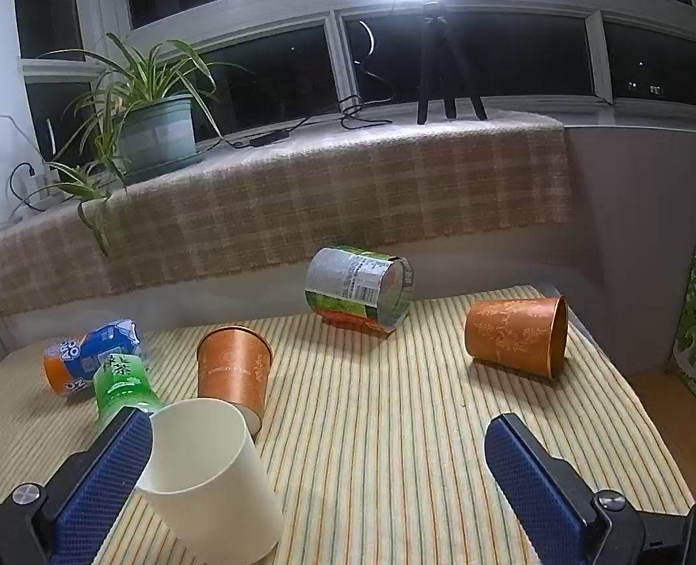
* **depth gap the brown paper cup at [234, 369] vs the white cup at [211, 483]:** 14.6 cm
* **farthest of pixel [307, 515] and pixel [252, 123]:** pixel [252, 123]
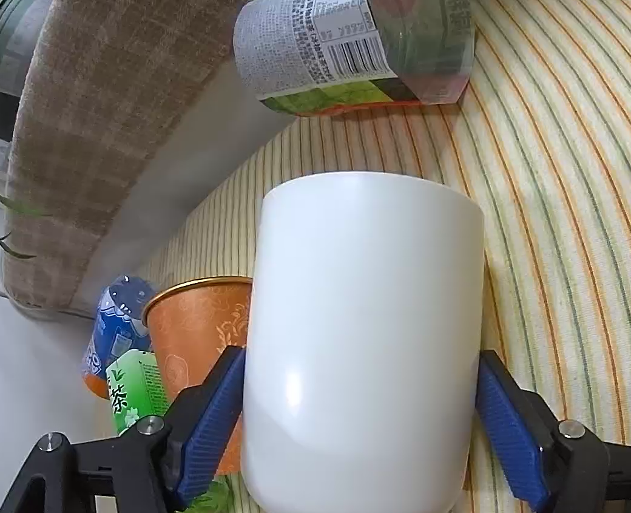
* **depth gap pixel [283, 118] vs the white cup at [363, 353]:** 18.7 cm
* **farthest of pixel [315, 129] and pixel [541, 355]:** pixel [315, 129]
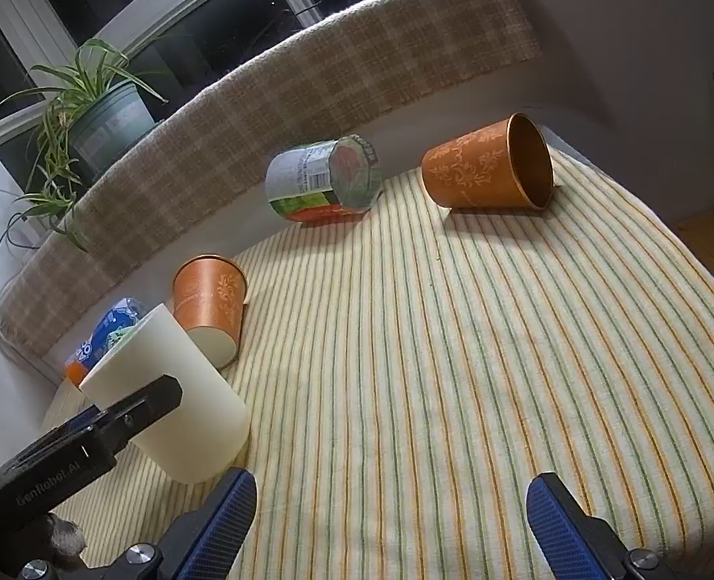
* **depth gap pixel [284, 63] vs pixel [689, 446]:** 27.1 cm
* **farthest of pixel [267, 275] and pixel [329, 454]:** pixel [267, 275]
